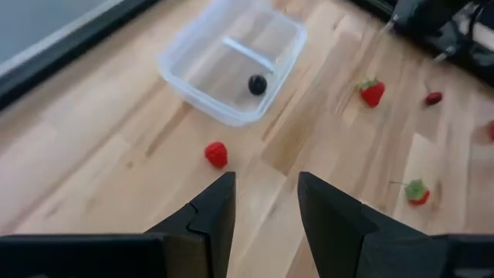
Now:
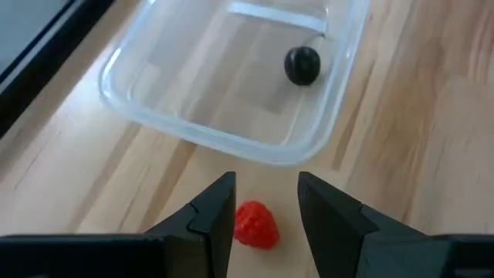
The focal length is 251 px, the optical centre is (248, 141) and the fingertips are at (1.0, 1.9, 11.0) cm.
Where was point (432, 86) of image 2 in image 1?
[317, 112]
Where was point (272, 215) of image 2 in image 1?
[226, 149]
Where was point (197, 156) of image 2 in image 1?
[190, 116]
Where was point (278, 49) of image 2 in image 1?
[246, 72]
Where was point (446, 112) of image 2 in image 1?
[320, 126]
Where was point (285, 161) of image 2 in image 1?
[241, 122]
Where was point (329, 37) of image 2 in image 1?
[274, 74]
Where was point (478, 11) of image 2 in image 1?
[347, 84]
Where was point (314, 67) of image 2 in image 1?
[263, 88]
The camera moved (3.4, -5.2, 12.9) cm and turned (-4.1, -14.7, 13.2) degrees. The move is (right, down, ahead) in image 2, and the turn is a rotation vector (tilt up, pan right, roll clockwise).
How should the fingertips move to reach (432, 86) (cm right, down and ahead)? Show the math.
Same point in image 1: (317, 112)
Lens distortion: small
Without the rotation = (317, 112) rotated by (4.1, 14.7, -13.2) degrees = (382, 64)
Shift in x = 382 − 432 = -50 px
Pixels from centre = 382 − 248 = 134 px
Depth = (focal length × move right − pixels from centre × move ahead) / shift = (251 × 3.4 − 134 × 12.9) / (-50) = (853.4 − 1728.6) / (-50) = -875.2 / (-50) = 17.5 cm
Right of the camera ≈ 13.0 cm
Down from the camera ≈ -3.9 cm
Offset = (right, down, depth) − fingertips = (13.0, -3.9, 17.5) − (1.0, 1.9, 11.0) = (12.0, -5.8, 6.5) cm
Between the fingers? no
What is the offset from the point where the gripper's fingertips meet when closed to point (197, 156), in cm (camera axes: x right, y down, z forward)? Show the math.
Same point in image 1: (190, 116)
Lens distortion: small
Without the rotation = (190, 116) rotated by (4.1, 14.7, -13.2) degrees = (249, 105)
Shift in x = 249 − 197 = 52 px
Pixels from centre = 249 − 248 = 1 px
Depth = (focal length × move right − pixels from centre × move ahead) / shift = (251 × 3.4 − 1 × 12.9) / 52 = (853.4 − 12.9) / 52 = 840.5 / 52 = 16.2 cm
Right of the camera = (x − centre x) × depth / focal length = (197 − 248) × 16.2 / 251 = -3.3 cm
Down from the camera = (y − centre y) × depth / focal length = (156 − 141) × 16.2 / 251 = 1.0 cm
Offset = (right, down, depth) − fingertips = (-3.3, 1.0, 16.2) − (1.0, 1.9, 11.0) = (-4.3, -0.9, 5.2) cm
Between the fingers? no
